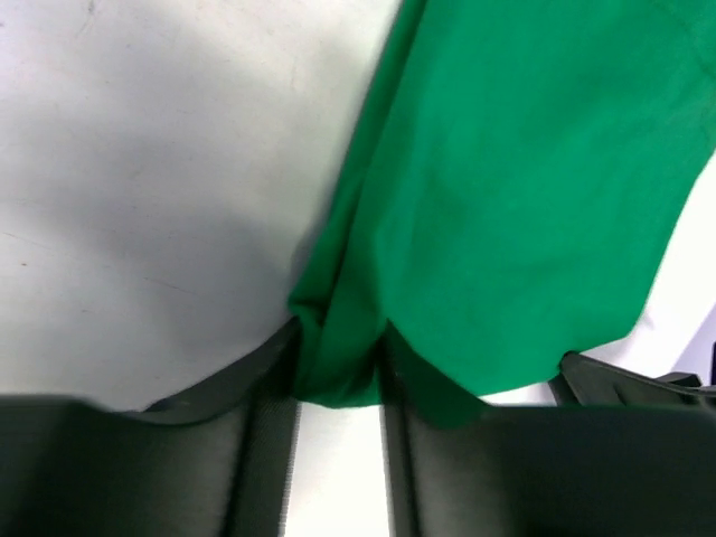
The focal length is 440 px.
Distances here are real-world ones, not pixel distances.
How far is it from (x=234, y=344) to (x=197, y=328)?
0.046ft

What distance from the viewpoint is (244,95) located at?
10.5 centimetres

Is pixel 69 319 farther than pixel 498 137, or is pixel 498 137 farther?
pixel 498 137

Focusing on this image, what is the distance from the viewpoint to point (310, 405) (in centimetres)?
17.1

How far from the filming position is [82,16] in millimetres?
81

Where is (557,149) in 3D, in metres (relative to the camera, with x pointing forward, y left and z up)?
(0.187, -0.087, 0.052)

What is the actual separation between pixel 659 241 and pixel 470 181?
0.679 feet

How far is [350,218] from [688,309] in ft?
1.751

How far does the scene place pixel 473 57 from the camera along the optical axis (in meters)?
0.138

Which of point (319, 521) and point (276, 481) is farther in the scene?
point (319, 521)

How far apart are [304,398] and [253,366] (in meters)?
0.050

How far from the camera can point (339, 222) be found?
133 mm

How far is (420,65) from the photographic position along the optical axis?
12.7 cm

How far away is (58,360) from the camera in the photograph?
0.106 metres

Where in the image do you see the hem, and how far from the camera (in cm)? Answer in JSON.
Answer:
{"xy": [341, 358], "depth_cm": 13.7}

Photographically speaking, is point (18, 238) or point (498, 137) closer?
point (18, 238)

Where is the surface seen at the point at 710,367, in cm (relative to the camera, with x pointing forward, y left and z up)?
(61.2, -50.2, -13.6)

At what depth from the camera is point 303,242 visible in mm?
134
